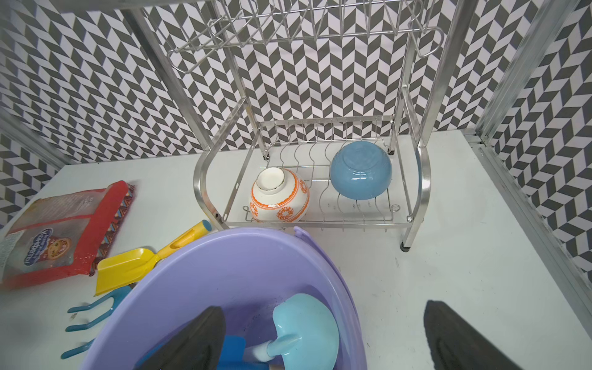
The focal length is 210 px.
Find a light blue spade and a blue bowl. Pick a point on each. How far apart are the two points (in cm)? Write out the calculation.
Light blue spade: at (307, 342), depth ≈ 19.6 cm
Blue bowl: at (360, 165), depth ≈ 34.6 cm
Offset in the image plane ≈ 19.7 cm
Depth offset = 34.6 - 19.6 = 15.0 cm
Total distance = √(offset in the image plane² + depth offset²) = √(19.7² + 15.0²) = 24.8 cm
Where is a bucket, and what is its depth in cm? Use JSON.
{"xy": [243, 269], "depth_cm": 22.9}
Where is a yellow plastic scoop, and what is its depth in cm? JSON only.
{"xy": [122, 269], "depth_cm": 37.5}
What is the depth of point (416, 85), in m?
0.458
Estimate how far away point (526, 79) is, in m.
0.424
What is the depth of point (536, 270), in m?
0.317
